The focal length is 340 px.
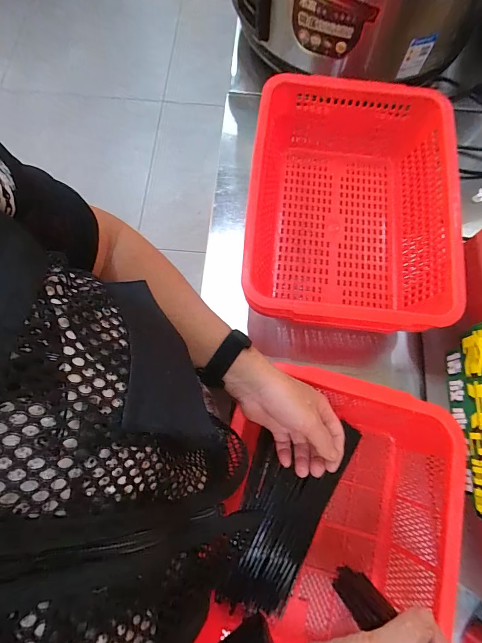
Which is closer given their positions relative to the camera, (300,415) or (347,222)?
(300,415)

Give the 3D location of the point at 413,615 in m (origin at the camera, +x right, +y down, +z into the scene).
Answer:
(0.139, 0.237, 0.276)

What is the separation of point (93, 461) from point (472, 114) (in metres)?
0.895

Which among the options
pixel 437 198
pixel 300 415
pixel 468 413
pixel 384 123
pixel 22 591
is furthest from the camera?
pixel 384 123

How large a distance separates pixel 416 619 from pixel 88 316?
0.341m

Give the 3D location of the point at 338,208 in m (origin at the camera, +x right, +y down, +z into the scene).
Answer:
(0.156, -0.179, 0.541)

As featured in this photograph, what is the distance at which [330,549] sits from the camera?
441 millimetres

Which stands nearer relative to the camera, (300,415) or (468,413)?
(300,415)

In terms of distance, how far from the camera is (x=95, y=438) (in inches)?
6.08

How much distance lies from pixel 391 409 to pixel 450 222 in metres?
0.245

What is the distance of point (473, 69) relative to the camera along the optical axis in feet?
2.212

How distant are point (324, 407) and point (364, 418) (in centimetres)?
10.6

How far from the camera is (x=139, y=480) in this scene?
175mm

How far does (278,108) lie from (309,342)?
0.369 m

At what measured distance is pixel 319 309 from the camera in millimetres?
391

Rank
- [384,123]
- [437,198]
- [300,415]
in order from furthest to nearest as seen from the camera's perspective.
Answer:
[384,123] > [437,198] > [300,415]

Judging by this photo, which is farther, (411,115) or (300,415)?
(411,115)

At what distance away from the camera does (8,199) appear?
189 mm

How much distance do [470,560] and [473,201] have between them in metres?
0.546

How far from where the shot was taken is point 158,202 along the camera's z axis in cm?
159.2

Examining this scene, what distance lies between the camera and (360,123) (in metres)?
0.517

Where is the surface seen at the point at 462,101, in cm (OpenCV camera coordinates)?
(43.8, -43.3, 66.8)

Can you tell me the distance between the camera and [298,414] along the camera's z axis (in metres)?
0.345
